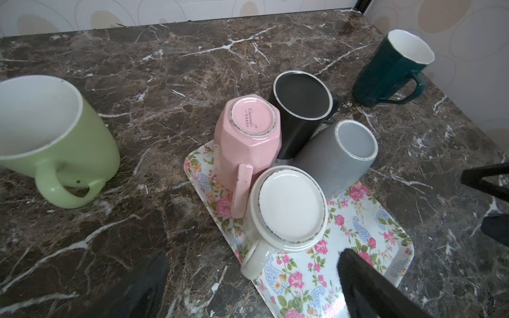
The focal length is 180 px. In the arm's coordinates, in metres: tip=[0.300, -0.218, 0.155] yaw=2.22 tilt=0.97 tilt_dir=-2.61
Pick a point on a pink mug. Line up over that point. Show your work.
Pink mug: at (248, 127)
Going straight down, the gripper lands at: (230, 262)
Gap right in the image: about 0.002 m
Gap up in the image: about 0.107 m
Image right, in the arm's axes = (cos(yaw), sin(yaw)) = (cos(2.22), sin(2.22)) = (-0.605, 0.797)
Image up, in the arm's axes = (-sin(yaw), cos(yaw)) = (-0.797, -0.605)
Move = gap right * image right + gap up * image up = 0.002 * (-0.605, 0.797) + 0.107 * (-0.797, -0.605) = (-0.086, -0.063) m
Target = tip + move = (0.300, -0.218) + (-0.086, -0.063) = (0.214, -0.281) m
Length of the move = sqrt((-0.086)^2 + (-0.063)^2) = 0.107 m
Already lined up (within 0.02 m)? 0.107 >= 0.02, so no
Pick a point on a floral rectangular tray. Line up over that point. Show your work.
Floral rectangular tray: at (297, 285)
Going straight down, the gripper lands at: (230, 262)
Gap right in the image: about 0.083 m
Gap up in the image: about -0.024 m
Image right, in the arm's axes = (cos(yaw), sin(yaw)) = (cos(2.22), sin(2.22)) = (-0.605, 0.797)
Image up, in the arm's axes = (-sin(yaw), cos(yaw)) = (-0.797, -0.605)
Move = gap right * image right + gap up * image up = 0.083 * (-0.605, 0.797) + (-0.024) * (-0.797, -0.605) = (-0.031, 0.081) m
Target = tip + move = (0.300, -0.218) + (-0.031, 0.081) = (0.269, -0.137) m
Length of the move = sqrt((-0.031)^2 + 0.081^2) = 0.087 m
Already lined up (within 0.02 m)? 0.087 >= 0.02, so no
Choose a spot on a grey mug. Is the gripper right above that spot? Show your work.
Grey mug: at (336, 157)
Going straight down, the gripper lands at: (230, 262)
Gap right in the image: about 0.105 m
Gap up in the image: about 0.095 m
Image right, in the arm's axes = (cos(yaw), sin(yaw)) = (cos(2.22), sin(2.22)) = (-0.605, 0.797)
Image up, in the arm's axes = (-sin(yaw), cos(yaw)) = (-0.797, -0.605)
Move = gap right * image right + gap up * image up = 0.105 * (-0.605, 0.797) + 0.095 * (-0.797, -0.605) = (-0.139, 0.026) m
Target = tip + move = (0.300, -0.218) + (-0.139, 0.026) = (0.161, -0.192) m
Length of the move = sqrt((-0.139)^2 + 0.026^2) = 0.141 m
Lined up (within 0.02 m)? 0.141 >= 0.02, so no
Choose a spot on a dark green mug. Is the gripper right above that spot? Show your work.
Dark green mug: at (403, 54)
Going straight down, the gripper lands at: (230, 262)
Gap right in the image: about 0.255 m
Gap up in the image: about 0.273 m
Image right, in the arm's axes = (cos(yaw), sin(yaw)) = (cos(2.22), sin(2.22)) = (-0.605, 0.797)
Image up, in the arm's axes = (-sin(yaw), cos(yaw)) = (-0.797, -0.605)
Move = gap right * image right + gap up * image up = 0.255 * (-0.605, 0.797) + 0.273 * (-0.797, -0.605) = (-0.372, 0.038) m
Target = tip + move = (0.300, -0.218) + (-0.372, 0.038) = (-0.072, -0.180) m
Length of the move = sqrt((-0.372)^2 + 0.038^2) = 0.374 m
Lined up (within 0.02 m)? 0.374 >= 0.02, so no
